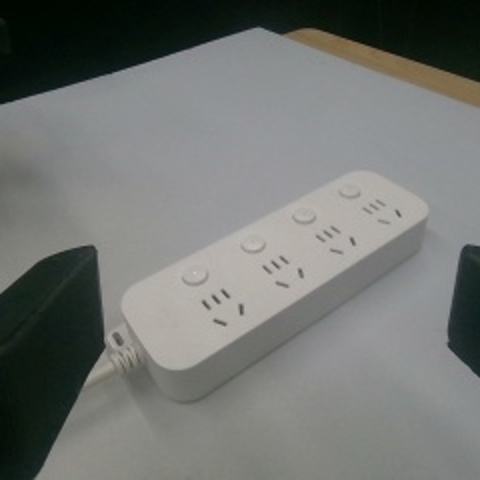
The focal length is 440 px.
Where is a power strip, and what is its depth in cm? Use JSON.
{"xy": [223, 305], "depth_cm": 23.2}
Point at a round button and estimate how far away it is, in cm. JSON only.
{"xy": [195, 277], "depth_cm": 24.6}
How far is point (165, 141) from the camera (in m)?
0.429
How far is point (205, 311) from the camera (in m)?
0.230
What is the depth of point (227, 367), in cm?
22.4
